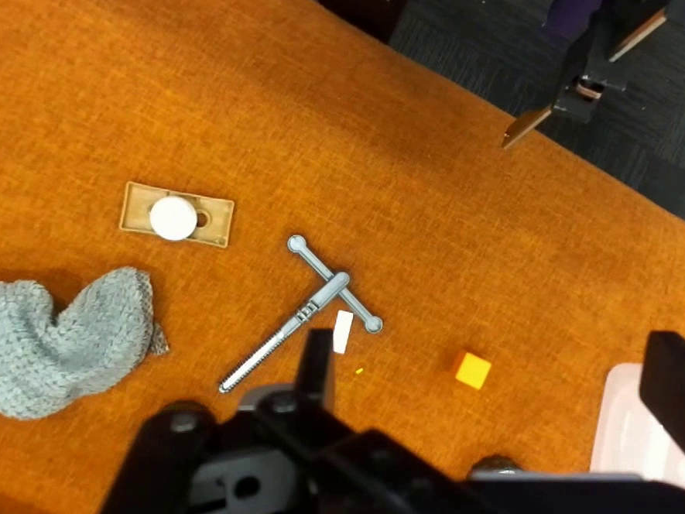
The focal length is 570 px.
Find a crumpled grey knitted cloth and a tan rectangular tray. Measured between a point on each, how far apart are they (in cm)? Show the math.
Crumpled grey knitted cloth: pixel (22, 349), depth ≈ 43.7 cm
Tan rectangular tray: pixel (220, 231), depth ≈ 52.1 cm
Difference in the image plane ≈ 16.1 cm
Depth difference = 52.1 − 43.7 = 8.4 cm
Total distance = √(difference in the image plane² + depth difference²) = √(16.1² + 8.4²) = 18.2 cm
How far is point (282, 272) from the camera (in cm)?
52.7
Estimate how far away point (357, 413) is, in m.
0.521
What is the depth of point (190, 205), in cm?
50.0
